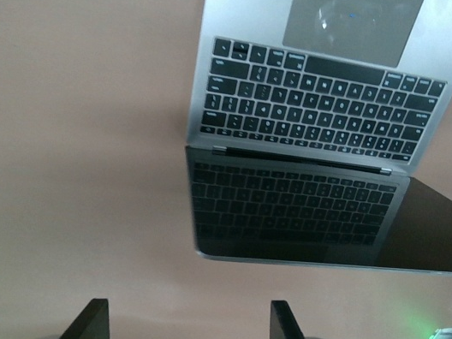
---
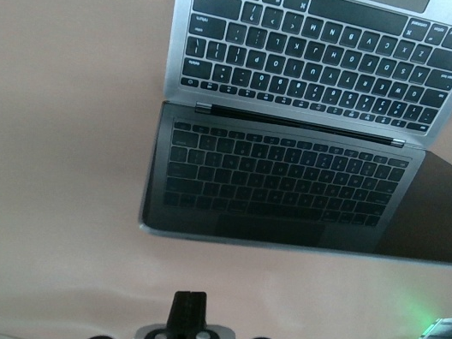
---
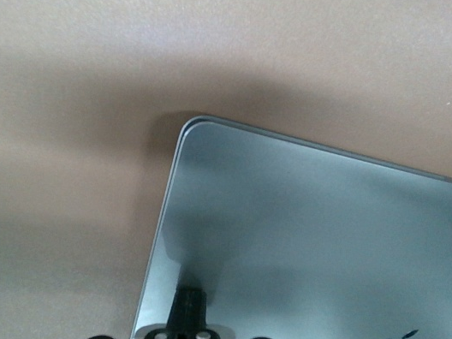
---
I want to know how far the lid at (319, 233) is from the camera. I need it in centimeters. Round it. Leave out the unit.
16
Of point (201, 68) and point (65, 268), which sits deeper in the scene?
point (65, 268)
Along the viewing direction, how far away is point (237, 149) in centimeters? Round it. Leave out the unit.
14
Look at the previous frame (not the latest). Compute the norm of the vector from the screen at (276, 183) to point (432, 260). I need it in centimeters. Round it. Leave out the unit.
10
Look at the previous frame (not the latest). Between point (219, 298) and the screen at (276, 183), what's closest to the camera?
screen at (276, 183)
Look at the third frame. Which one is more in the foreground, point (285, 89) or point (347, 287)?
point (285, 89)
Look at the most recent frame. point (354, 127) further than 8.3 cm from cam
Yes
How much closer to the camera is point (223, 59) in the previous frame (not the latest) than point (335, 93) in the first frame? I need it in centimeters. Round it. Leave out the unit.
7
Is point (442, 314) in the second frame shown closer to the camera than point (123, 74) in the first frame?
No
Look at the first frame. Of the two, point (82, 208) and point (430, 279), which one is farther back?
point (430, 279)
